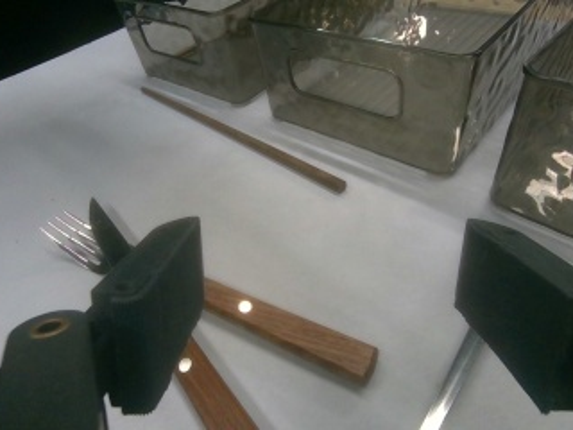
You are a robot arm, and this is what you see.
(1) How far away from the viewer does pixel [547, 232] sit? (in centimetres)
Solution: 19
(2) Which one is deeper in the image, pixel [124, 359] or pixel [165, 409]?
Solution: pixel [165, 409]
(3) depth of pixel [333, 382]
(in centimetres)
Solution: 16
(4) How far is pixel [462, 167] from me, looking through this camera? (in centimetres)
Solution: 24
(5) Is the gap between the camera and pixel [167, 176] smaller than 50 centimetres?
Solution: Yes.
